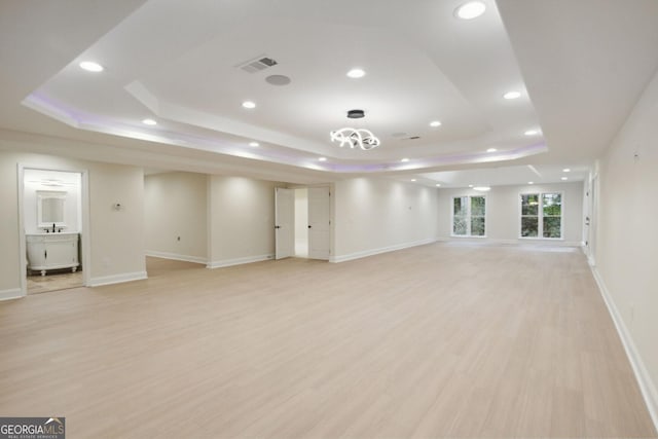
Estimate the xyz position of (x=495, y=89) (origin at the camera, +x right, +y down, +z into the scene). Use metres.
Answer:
(1.70, -1.33, 3.40)

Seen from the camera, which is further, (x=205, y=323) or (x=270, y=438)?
(x=205, y=323)

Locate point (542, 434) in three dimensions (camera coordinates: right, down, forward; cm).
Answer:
(129, 130, 200)

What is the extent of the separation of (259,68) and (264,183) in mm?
6519

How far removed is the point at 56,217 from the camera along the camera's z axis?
25.2ft

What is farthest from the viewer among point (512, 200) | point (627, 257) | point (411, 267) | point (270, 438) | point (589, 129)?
point (512, 200)

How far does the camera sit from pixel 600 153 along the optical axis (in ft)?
19.3

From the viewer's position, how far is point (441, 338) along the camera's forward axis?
353 cm

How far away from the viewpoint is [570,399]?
7.79 ft

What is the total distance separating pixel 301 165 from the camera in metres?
7.23

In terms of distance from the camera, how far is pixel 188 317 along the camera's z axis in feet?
14.0

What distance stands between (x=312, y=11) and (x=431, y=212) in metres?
13.8

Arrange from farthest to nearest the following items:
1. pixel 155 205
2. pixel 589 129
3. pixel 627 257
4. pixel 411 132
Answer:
pixel 155 205
pixel 411 132
pixel 589 129
pixel 627 257

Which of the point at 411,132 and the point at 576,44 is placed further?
the point at 411,132

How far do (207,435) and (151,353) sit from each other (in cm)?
152

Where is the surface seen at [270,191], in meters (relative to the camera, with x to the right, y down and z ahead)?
(-1.71, -0.82, 9.79)

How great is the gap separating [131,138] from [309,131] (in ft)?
8.73

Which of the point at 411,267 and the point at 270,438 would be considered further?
the point at 411,267

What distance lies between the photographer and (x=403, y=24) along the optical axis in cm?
210

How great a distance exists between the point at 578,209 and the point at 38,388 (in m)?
15.4

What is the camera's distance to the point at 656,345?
7.58ft

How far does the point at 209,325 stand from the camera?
397 cm

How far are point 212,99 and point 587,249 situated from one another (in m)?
11.0
